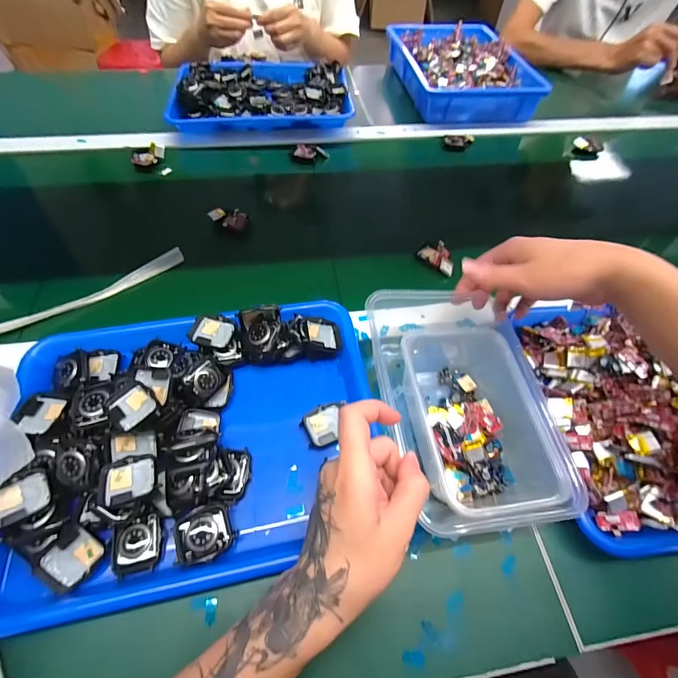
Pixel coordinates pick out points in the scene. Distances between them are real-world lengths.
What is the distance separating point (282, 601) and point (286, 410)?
0.561 ft

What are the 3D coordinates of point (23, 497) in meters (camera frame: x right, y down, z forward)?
(-0.259, 0.130, 0.295)

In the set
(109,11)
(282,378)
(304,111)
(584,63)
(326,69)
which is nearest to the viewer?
(282,378)

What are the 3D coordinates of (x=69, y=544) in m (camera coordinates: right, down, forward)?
(-0.213, 0.162, 0.285)

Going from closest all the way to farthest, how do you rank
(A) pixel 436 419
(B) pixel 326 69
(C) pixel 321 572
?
(C) pixel 321 572 → (A) pixel 436 419 → (B) pixel 326 69

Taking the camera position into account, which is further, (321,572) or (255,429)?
(255,429)

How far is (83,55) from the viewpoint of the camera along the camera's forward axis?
140.5cm

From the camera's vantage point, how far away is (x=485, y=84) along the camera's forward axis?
29.08 inches

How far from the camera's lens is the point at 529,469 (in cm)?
33.8

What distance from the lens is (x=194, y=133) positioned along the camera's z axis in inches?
24.54

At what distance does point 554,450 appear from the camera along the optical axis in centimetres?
30.0

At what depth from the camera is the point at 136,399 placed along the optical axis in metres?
0.322

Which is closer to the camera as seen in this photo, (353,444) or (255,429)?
(353,444)

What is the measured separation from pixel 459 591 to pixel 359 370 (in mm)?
205

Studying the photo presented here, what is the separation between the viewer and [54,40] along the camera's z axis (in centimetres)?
133.8

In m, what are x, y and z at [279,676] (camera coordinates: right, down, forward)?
(-0.035, 0.195, 0.208)

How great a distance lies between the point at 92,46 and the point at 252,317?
1755 mm

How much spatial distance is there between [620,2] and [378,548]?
1.277m

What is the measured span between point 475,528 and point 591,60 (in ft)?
3.375

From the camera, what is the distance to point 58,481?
0.299 m

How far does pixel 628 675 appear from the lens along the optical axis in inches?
29.80

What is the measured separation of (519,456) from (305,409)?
212 millimetres

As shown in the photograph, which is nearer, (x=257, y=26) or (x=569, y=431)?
(x=569, y=431)
